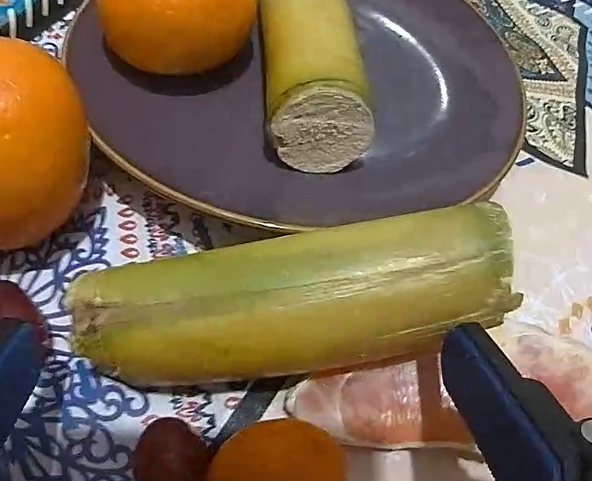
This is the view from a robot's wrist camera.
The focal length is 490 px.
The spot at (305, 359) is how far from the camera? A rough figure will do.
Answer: 114mm
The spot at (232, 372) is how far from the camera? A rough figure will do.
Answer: 115mm
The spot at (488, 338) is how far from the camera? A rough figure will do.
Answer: 101mm
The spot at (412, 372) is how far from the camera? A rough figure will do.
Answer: 128mm
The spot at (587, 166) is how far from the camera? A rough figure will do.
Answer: 199mm
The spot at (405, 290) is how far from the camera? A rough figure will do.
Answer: 110mm
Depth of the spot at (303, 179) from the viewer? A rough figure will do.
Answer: 164mm
